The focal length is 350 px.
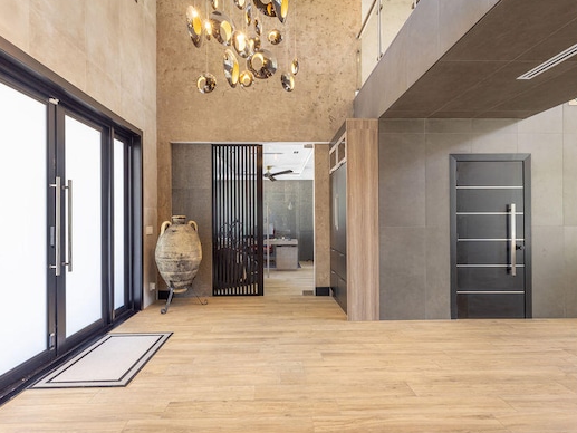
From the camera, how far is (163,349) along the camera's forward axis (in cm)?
350

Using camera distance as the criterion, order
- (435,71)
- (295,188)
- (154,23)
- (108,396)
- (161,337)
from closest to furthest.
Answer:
(108,396) < (435,71) < (161,337) < (154,23) < (295,188)

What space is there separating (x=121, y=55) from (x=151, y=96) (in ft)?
3.56

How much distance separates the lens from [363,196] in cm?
455

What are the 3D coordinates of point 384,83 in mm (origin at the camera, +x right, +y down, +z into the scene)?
(1173, -1632, 4302)

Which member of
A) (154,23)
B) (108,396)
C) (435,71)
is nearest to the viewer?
(108,396)

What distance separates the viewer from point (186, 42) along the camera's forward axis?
5798mm

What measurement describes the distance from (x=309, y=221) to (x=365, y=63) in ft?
23.4

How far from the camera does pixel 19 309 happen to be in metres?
2.84

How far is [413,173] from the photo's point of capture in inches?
182

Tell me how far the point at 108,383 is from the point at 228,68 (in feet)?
9.78

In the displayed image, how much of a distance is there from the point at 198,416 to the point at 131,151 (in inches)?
158

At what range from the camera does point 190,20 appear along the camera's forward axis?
2.85 metres

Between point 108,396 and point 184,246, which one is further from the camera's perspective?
point 184,246

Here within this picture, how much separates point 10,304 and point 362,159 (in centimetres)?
396

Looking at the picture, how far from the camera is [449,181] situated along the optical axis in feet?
15.3

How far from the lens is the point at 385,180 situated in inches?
181

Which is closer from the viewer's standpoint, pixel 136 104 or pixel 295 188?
pixel 136 104

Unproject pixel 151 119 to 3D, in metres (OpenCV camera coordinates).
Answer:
(-2.20, -1.54, 5.52)

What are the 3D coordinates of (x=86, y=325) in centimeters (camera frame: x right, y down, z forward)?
(-230, 124, 387)

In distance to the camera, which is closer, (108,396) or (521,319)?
(108,396)

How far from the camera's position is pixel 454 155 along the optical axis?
4.67 metres

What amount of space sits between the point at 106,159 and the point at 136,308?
2.22 m
